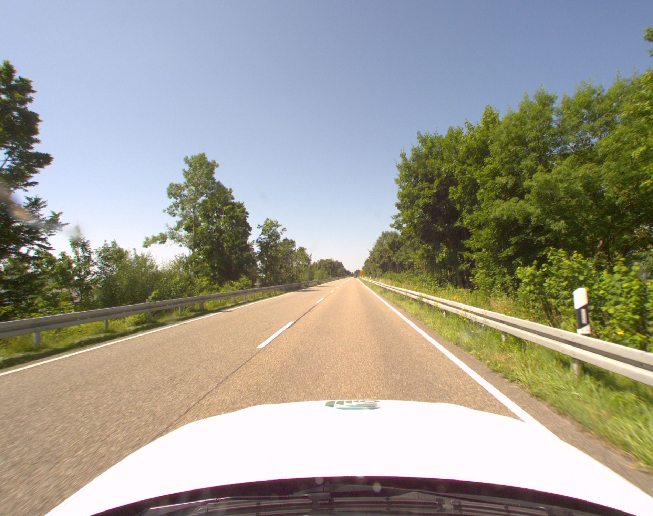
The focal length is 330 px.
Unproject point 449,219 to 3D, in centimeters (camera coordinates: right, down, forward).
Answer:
(921, -282, 2446)

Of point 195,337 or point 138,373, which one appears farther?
point 195,337

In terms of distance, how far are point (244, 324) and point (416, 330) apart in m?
5.55

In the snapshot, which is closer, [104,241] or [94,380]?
[94,380]

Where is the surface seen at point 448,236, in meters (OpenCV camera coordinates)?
(9.08, -1.54, 24.24)

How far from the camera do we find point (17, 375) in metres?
5.79

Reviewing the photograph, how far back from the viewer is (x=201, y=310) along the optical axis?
50.8ft

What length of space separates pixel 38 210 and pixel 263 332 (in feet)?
54.6

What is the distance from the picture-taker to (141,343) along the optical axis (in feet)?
27.0

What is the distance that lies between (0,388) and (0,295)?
13991mm

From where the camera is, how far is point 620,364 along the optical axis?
319 cm

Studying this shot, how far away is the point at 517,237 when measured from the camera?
1445cm

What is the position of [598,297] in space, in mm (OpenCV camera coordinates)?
(5796, 832, 6711)

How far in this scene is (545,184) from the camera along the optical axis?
1208cm

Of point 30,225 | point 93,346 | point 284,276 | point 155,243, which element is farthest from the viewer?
point 284,276

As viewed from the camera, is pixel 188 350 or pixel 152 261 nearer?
pixel 188 350

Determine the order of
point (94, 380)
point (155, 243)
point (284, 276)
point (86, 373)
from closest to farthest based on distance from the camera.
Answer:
point (94, 380) < point (86, 373) < point (155, 243) < point (284, 276)

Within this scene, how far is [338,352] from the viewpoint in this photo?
648 cm

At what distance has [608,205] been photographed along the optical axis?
41.7 feet

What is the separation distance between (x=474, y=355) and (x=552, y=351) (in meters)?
1.57

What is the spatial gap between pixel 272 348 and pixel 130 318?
27.9 ft

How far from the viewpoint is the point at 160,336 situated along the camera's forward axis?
9.21 meters

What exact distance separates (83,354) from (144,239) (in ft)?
109
